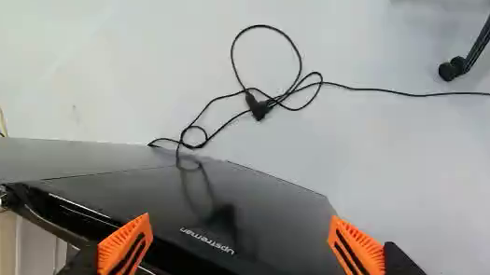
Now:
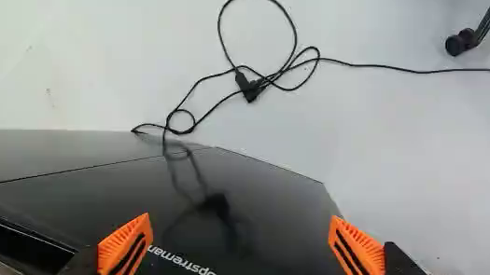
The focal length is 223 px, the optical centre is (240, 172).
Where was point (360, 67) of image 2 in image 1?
[360, 91]
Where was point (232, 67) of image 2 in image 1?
[243, 89]
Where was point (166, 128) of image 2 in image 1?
[180, 142]
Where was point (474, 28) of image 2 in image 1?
[464, 56]
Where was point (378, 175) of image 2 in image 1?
[379, 190]
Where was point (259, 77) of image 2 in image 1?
[267, 98]
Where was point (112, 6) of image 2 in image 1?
[137, 35]
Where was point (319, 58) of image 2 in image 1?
[322, 82]
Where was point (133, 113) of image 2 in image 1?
[149, 127]
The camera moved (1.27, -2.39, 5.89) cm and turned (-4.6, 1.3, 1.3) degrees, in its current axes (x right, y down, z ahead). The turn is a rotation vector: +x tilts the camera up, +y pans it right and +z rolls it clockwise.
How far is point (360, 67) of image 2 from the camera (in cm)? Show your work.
Match in image 1: (360, 91)
Lens distortion: small
Corrected for the turn = (360, 91) rotated by (4.6, -1.3, -1.3) degrees = (355, 68)
Disparity in x = 355 - 360 = -5 px, too small to triangulate
Depth by eye: about 80.2 cm
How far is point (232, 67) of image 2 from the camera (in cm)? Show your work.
Match in image 1: (243, 89)
Lens distortion: small
Corrected for the turn = (243, 89) rotated by (4.6, -1.3, -1.3) degrees = (236, 68)
Disparity in x = 236 - 232 = 4 px, too small to triangulate
Depth by eye: about 90.1 cm
